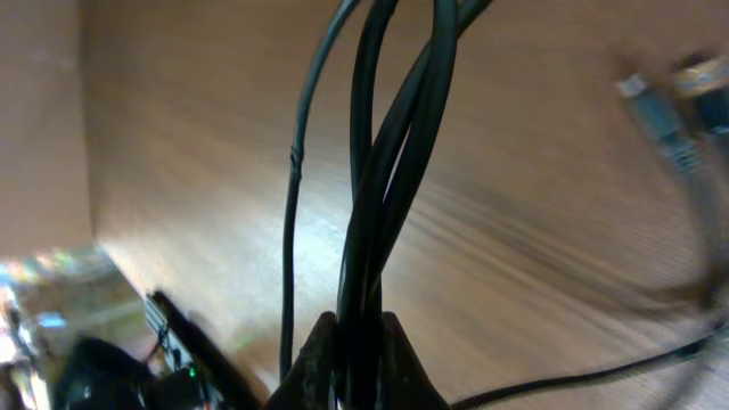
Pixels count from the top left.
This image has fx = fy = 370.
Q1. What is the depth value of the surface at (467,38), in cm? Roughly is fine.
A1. About 23 cm

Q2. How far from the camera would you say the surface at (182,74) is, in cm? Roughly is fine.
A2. About 47 cm

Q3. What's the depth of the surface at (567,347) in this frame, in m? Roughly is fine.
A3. About 0.22 m

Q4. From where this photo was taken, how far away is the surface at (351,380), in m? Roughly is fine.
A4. About 0.09 m

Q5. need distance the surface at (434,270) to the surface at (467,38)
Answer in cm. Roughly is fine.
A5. About 16 cm

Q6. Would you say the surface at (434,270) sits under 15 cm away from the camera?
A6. No

